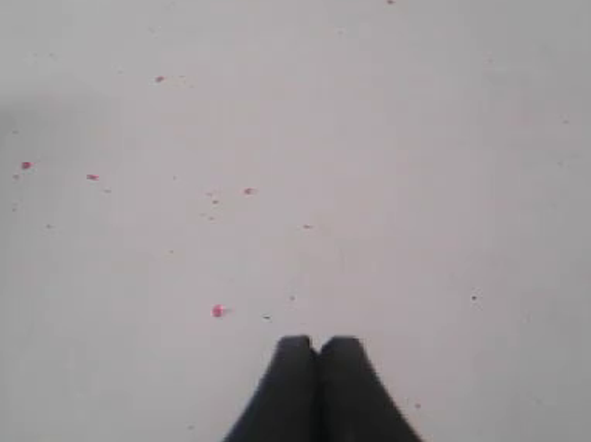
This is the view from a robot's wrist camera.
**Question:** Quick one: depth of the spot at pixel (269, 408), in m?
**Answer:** The depth is 0.093 m.

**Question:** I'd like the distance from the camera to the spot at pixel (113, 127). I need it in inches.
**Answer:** 18.4 in from the camera.

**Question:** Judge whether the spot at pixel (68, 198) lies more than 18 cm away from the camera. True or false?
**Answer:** true

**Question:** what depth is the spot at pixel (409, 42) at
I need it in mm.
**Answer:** Depth: 518 mm.

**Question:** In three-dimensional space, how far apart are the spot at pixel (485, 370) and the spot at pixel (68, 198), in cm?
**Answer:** Looks like 23.9 cm.

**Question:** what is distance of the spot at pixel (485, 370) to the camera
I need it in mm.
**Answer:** Depth: 303 mm.

